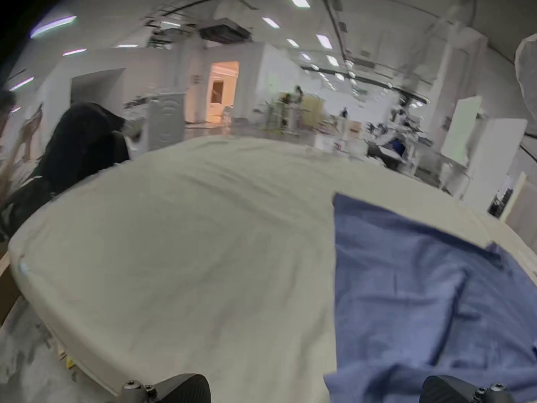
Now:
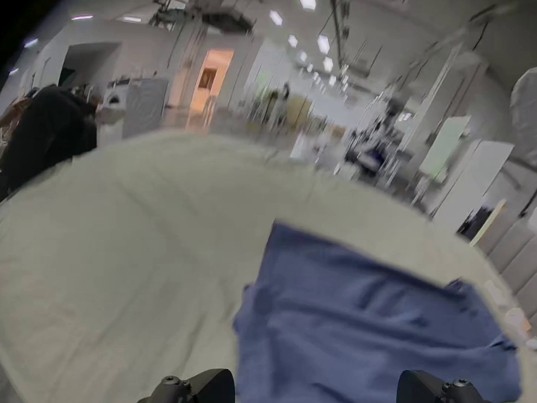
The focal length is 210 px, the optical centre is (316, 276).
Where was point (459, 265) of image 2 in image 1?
[492, 235]
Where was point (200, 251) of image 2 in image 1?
[282, 216]
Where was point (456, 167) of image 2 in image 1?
[476, 149]
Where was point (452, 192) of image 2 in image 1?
[476, 174]
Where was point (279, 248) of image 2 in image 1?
[345, 213]
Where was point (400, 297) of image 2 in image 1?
[448, 251]
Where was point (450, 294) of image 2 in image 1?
[488, 253]
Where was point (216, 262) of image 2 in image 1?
[298, 223]
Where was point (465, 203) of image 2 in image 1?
[489, 183]
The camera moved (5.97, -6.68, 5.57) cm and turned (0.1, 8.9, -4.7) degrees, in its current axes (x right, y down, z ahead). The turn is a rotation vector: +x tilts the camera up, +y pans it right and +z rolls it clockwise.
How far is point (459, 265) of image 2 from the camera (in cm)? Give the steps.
Match in image 1: (492, 235)
Lens distortion: too large to triangulate
Depth ≈ 67.4 cm
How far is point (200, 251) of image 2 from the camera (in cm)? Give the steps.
Match in image 1: (282, 216)
Lens distortion: too large to triangulate
Depth ≈ 25.2 cm
